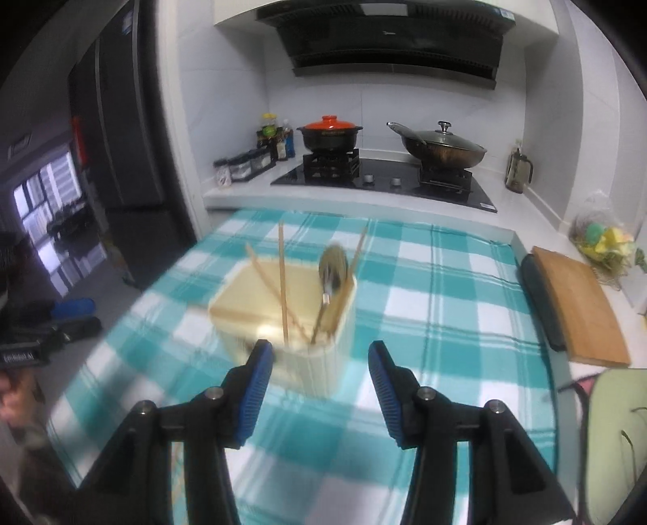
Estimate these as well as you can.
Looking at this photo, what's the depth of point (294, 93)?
About 972 mm
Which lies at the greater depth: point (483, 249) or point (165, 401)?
Point (483, 249)
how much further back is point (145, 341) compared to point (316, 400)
About 79 mm
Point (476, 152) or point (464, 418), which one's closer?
Point (464, 418)
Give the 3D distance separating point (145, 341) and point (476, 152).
About 1006 mm
